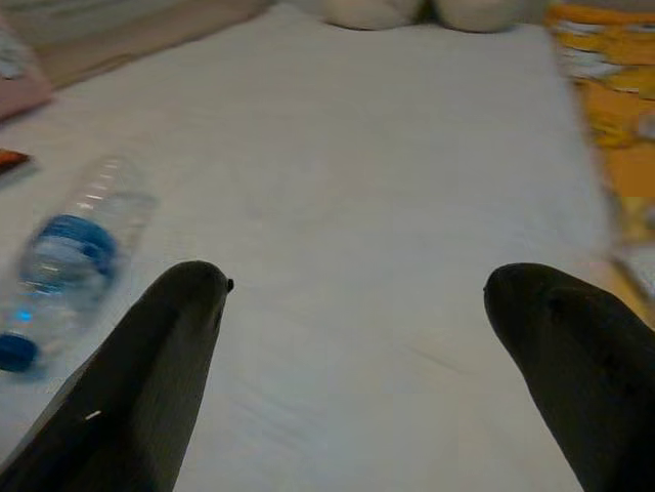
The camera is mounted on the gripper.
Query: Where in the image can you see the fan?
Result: Not found
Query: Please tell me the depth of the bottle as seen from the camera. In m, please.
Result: 0.306
